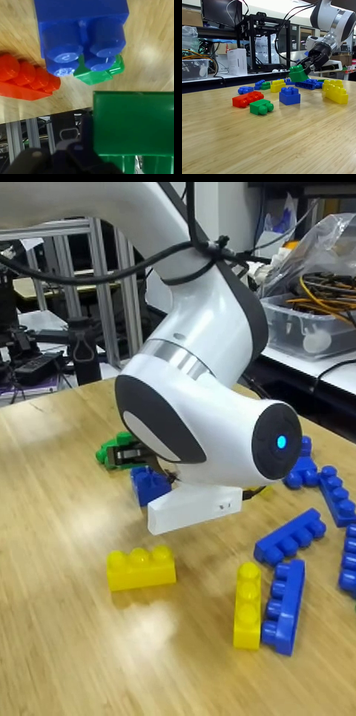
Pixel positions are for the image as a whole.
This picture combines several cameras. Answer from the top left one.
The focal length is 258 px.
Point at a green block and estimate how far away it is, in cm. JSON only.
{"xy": [143, 122], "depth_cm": 15.0}
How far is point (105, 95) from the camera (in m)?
0.15
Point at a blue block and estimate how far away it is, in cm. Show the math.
Location: (82, 0)
Edge pixels: (38, 26), (128, 14)
Span in the image = √((128 - 38)² + (26 - 14)²) = 91 px
True span ≈ 6.2 cm
Depth = focal length · true span / span in the image = 258 · 6.2 / 91 = 17.6 cm
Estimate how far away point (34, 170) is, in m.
0.10
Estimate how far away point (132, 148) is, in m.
0.15
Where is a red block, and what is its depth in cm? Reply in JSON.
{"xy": [9, 80], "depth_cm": 30.1}
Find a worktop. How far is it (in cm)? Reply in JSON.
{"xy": [173, 43], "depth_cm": 35.7}
